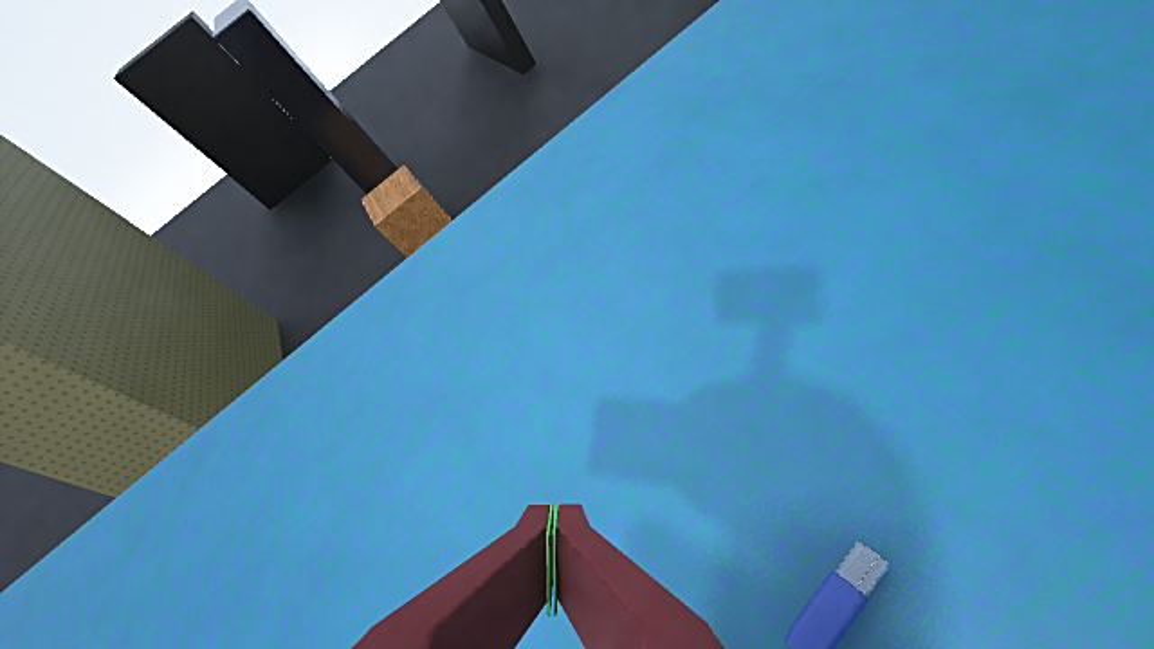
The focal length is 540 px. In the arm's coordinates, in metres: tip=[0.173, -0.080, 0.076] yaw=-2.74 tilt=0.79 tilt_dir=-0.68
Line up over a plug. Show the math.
Plug: at (837, 601)
Where the gripper would land if it went straight down: (671, 606)
Gap right in the image ≈ 0.067 m
Gap up in the image ≈ -0.007 m
Image right, in the arm's axes = (cos(yaw), sin(yaw)) = (cos(-2.74), sin(-2.74)) = (-0.920, -0.391)
Image up, in the arm's axes = (-sin(yaw), cos(yaw)) = (0.391, -0.920)
Move = gap right * image right + gap up * image up = 0.067 * (-0.920, -0.391) + (-0.007) * (0.391, -0.920) = (-0.064, -0.020) m
Goal = tip + move = (0.173, -0.080) + (-0.064, -0.020) = (0.109, -0.100) m
Distance to move = sqrt((-0.064)^2 + (-0.020)^2) = 0.067 m
Lined up already (within 0.02 m)? 0.067 >= 0.02, so no
